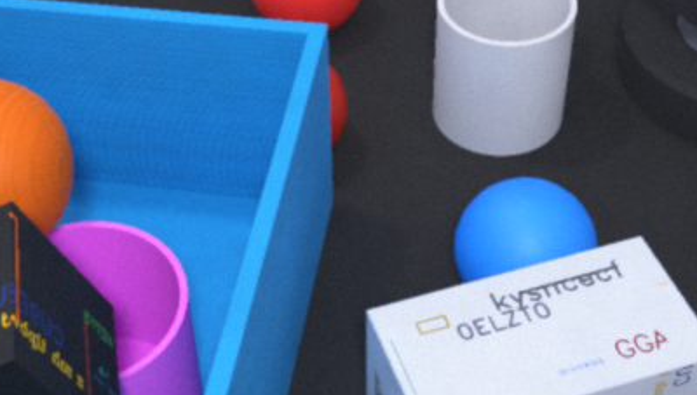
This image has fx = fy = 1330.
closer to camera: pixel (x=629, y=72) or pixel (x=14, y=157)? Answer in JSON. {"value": "pixel (x=14, y=157)"}
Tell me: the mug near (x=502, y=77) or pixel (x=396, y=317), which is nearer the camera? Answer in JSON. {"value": "pixel (x=396, y=317)"}
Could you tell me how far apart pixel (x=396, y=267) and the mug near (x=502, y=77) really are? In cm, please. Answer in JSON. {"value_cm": 11.3}
